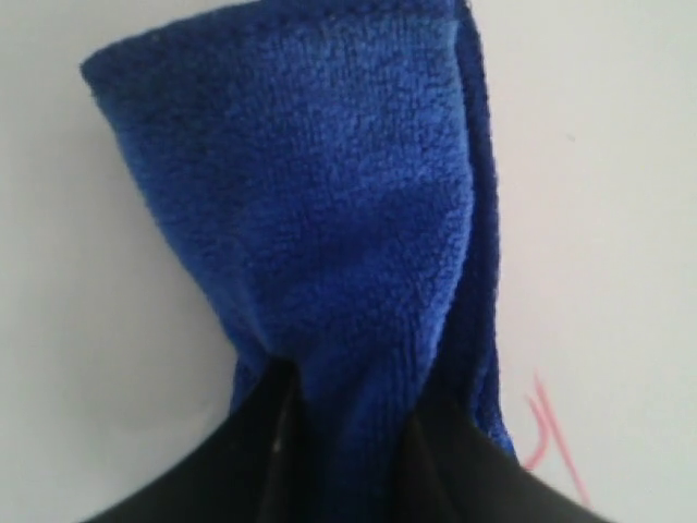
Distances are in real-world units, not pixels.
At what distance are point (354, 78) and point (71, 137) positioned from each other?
0.066 metres

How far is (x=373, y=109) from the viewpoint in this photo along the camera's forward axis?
0.305 feet

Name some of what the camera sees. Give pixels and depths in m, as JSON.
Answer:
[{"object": "cloth", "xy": [326, 218], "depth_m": 0.094}, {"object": "red stroke", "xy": [545, 430], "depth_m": 0.172}]

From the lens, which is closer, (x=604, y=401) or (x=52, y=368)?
(x=52, y=368)

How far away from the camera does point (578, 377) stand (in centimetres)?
17.4

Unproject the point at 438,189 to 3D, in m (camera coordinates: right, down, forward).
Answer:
(0.017, -0.009, 0.097)

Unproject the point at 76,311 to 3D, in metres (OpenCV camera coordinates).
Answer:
(-0.061, 0.016, 0.122)

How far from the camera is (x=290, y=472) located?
0.070 metres

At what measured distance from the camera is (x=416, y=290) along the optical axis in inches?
3.64

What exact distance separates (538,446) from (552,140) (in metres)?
0.096

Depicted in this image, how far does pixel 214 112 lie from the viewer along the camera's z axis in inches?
3.60

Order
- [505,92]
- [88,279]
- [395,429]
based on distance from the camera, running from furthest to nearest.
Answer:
[505,92] → [88,279] → [395,429]

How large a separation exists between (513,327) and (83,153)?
12.5 cm

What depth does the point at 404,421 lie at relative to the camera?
0.082 metres

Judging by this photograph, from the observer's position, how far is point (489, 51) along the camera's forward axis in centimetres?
14.8

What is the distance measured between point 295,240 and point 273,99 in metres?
0.024

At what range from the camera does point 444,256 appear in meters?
0.096

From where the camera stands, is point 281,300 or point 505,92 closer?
point 281,300
